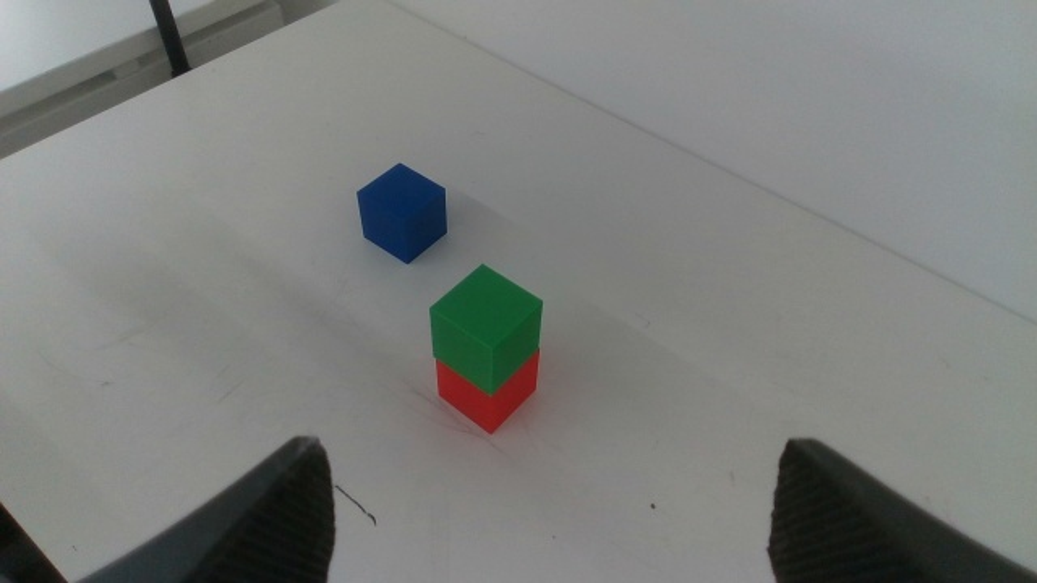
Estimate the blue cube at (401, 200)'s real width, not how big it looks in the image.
7.4 centimeters.
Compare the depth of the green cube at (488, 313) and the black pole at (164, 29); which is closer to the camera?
The green cube.
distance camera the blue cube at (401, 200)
58.0 centimeters.
